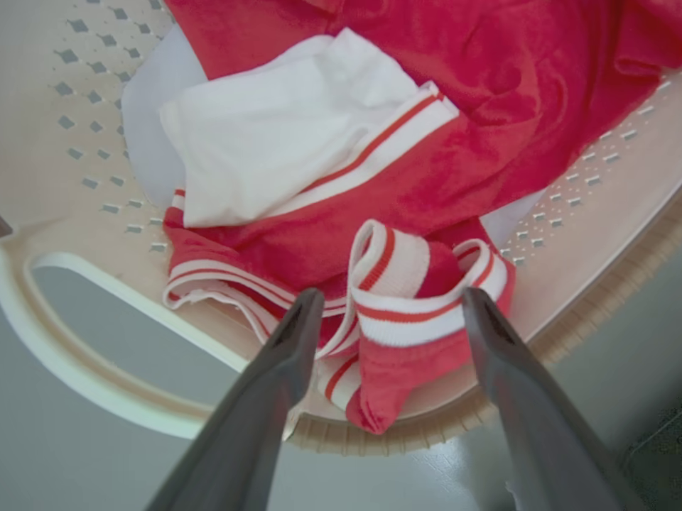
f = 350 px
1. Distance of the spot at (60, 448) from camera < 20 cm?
no
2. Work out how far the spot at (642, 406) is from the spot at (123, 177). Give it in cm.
41.5 cm
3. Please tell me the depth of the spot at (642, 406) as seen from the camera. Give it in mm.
256 mm
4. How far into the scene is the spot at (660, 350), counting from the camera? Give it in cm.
25.1 cm
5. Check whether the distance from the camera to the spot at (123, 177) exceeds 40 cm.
no
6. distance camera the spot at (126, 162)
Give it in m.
0.203 m
